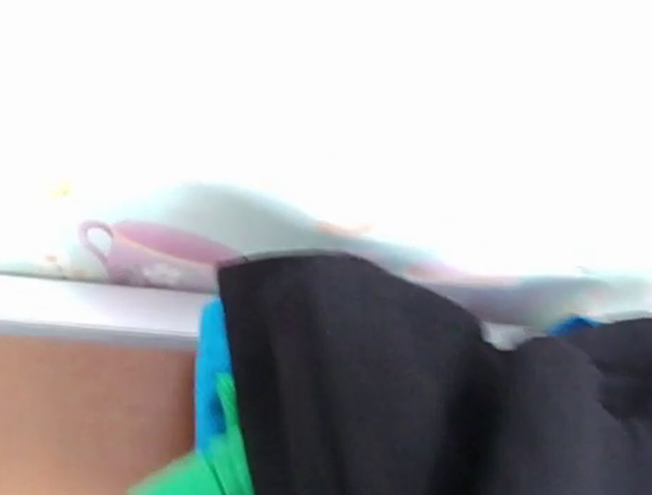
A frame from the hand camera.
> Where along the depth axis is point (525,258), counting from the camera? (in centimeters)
Around 25.7 cm
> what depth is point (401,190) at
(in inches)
Around 8.4 in
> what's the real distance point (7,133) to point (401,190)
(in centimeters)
Around 13.8 cm
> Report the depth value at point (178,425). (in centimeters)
Around 19.6 cm
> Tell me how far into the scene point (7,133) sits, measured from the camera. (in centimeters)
Around 16.5 cm
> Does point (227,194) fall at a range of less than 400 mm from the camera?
Yes
